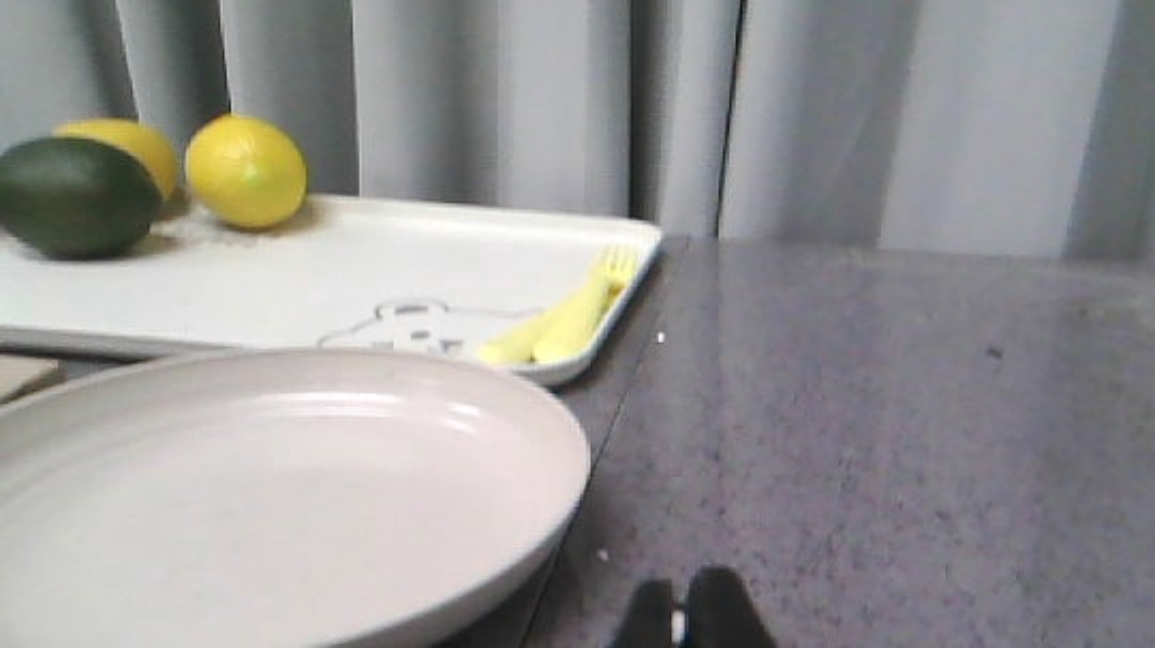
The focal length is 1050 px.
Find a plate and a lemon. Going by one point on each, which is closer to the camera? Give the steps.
Plate: at (240, 529), depth ≈ 32.7 cm
Lemon: at (244, 167), depth ≈ 62.0 cm
Compare the depths: 32.7 < 62.0
Closer: plate
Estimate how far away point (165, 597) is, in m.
0.293
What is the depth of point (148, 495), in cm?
34.5
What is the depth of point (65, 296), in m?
0.526
